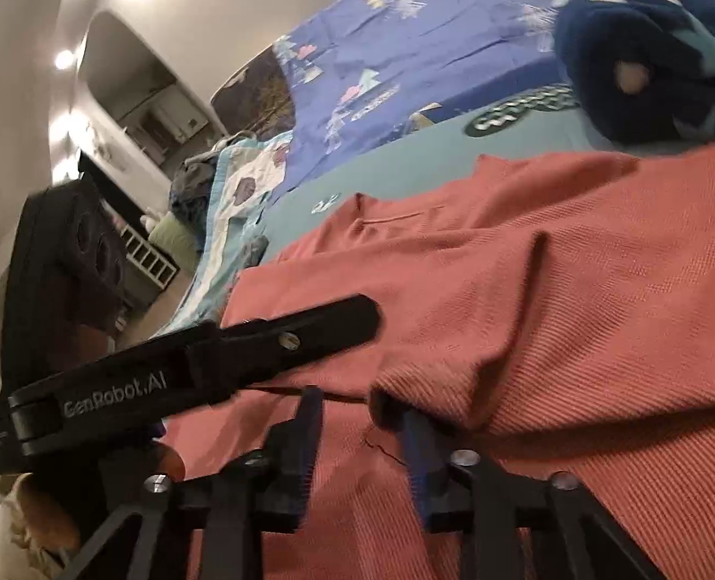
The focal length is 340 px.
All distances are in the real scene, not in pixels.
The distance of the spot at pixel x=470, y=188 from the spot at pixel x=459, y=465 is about 18.1cm.
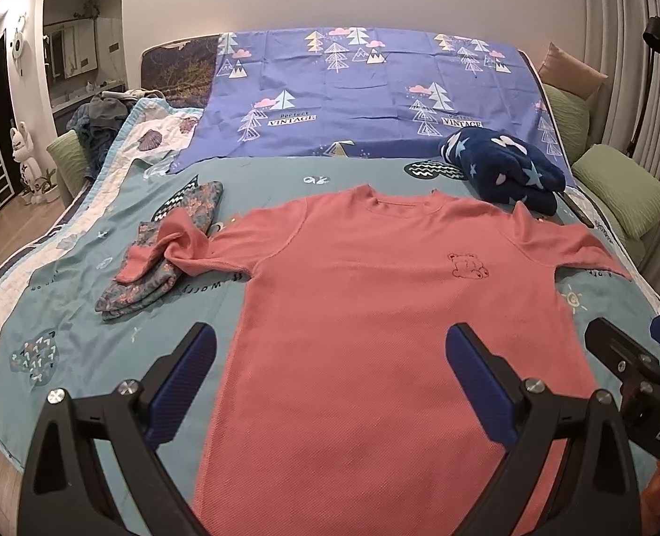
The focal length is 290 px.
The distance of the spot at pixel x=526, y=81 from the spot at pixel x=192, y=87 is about 149.5cm.
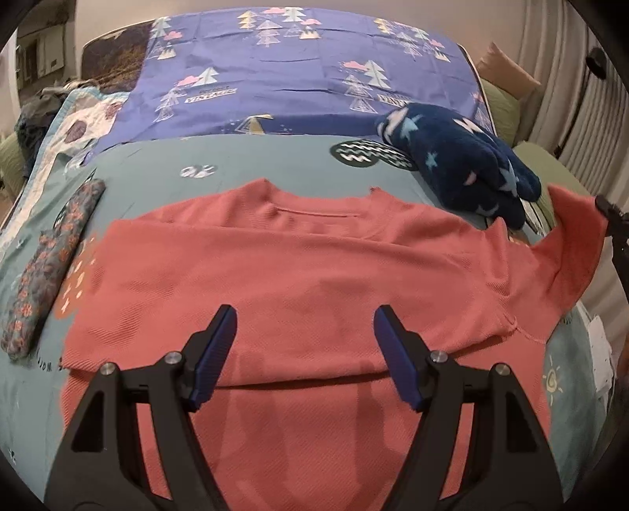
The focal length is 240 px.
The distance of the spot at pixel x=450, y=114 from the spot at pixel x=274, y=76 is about 55.2cm.
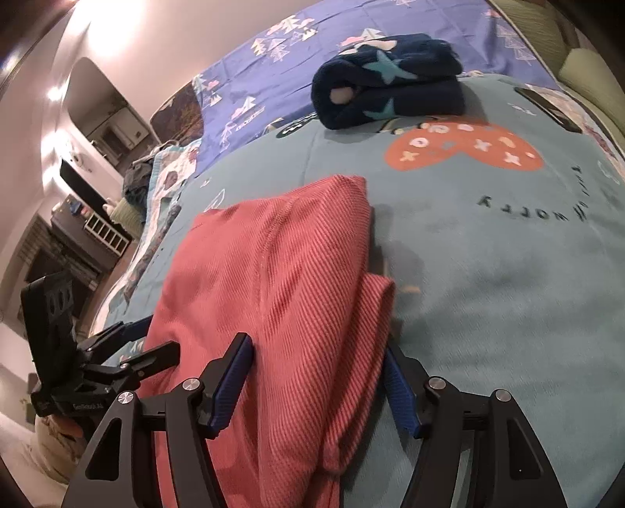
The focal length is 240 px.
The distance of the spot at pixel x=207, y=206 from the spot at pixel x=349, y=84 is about 27.8cm.
